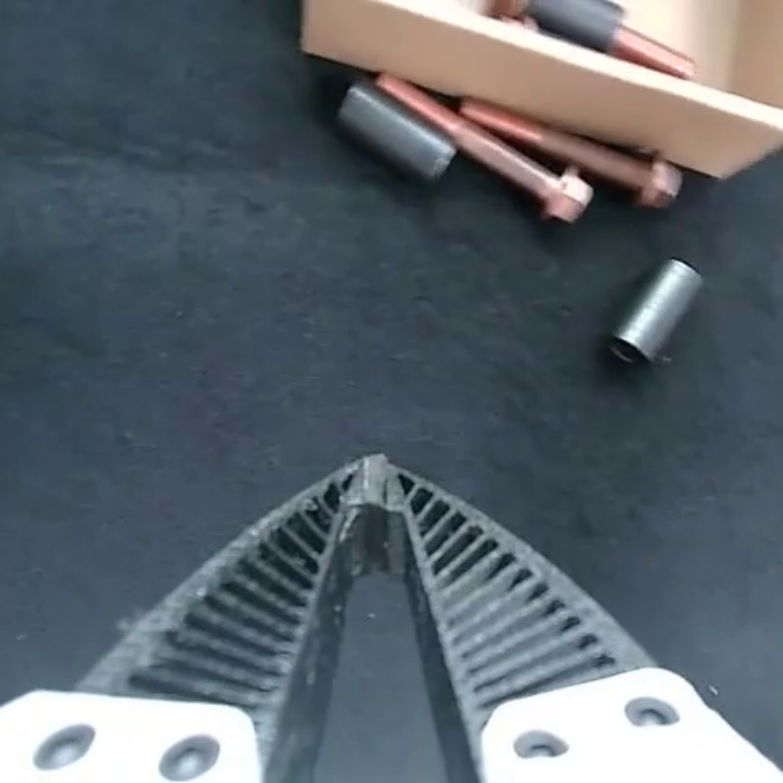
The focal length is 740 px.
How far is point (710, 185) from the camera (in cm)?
25.8
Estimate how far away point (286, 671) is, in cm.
8.3
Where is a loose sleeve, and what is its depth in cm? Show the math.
Location: (656, 310)
Opposite edges: (635, 299), (676, 325)
Size in pixels = √((676 − 635)² + (325 − 299)²) = 49 px
True size ≈ 1.6 cm
Distance = focal length × true size / size in pixels = 740 × 1.6 / 49 = 24.2 cm
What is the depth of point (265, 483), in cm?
21.1
